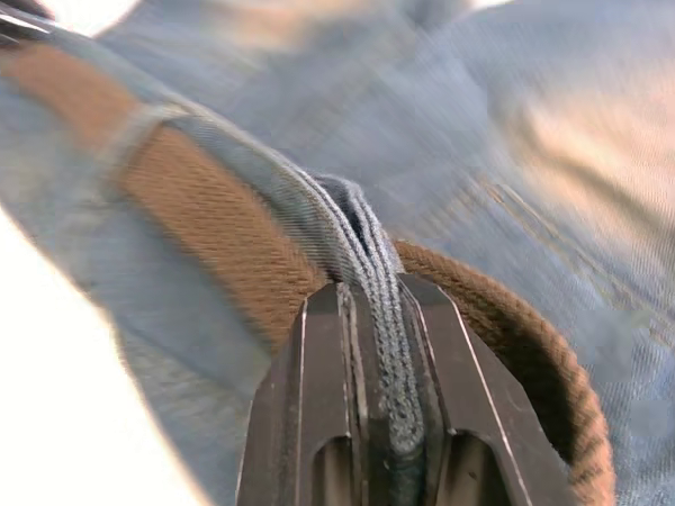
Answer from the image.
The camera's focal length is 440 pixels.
Input: Which object, the surface at 621,261 or the surface at 266,326, has more distance to the camera? Reply in plain English.
Output: The surface at 621,261 is further.
Input: Find the depth of the surface at 502,188. Reply in plain English.
Output: The surface at 502,188 sits about 15.0cm away.
Input: From where this photo was taken, how far away is the surface at 538,69? Reply in plain English.
Output: Around 17.1cm.
